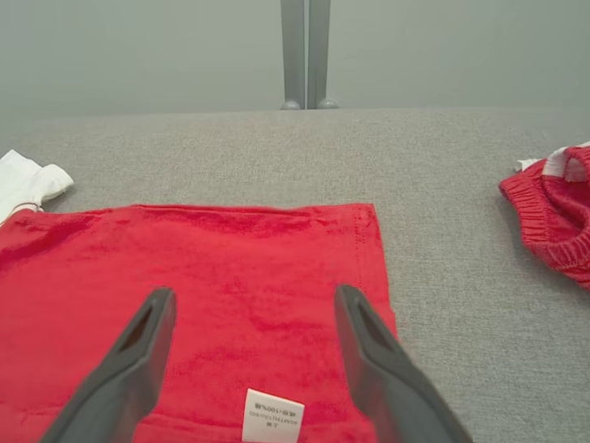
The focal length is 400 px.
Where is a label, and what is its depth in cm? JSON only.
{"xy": [273, 417], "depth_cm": 17.7}
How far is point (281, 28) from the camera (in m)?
0.633
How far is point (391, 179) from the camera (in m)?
0.324
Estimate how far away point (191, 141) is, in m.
0.401
